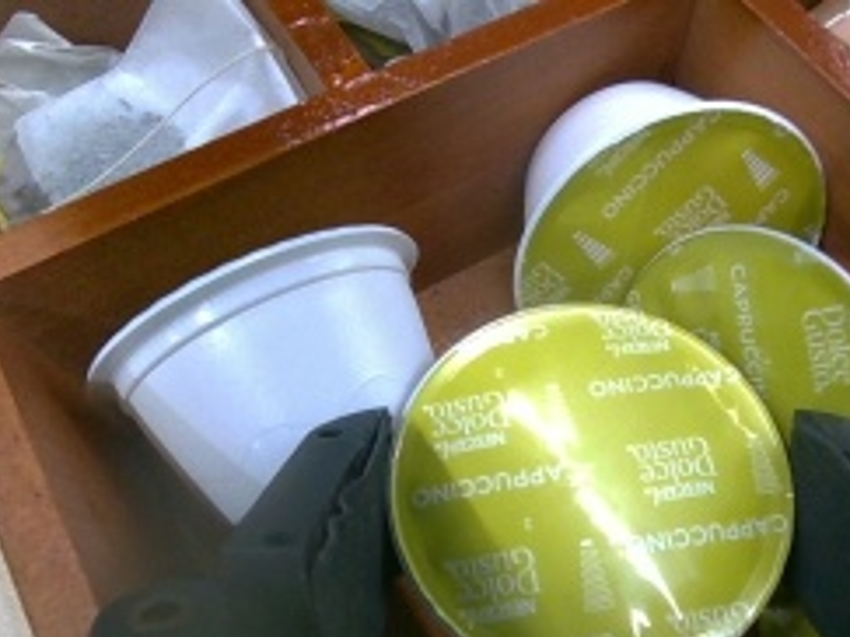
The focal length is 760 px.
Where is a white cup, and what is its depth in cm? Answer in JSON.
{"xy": [285, 344], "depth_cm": 9.9}
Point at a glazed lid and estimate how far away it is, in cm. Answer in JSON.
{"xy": [592, 484], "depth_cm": 8.5}
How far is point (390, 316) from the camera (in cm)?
10.7
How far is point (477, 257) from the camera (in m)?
0.153
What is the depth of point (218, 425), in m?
0.099
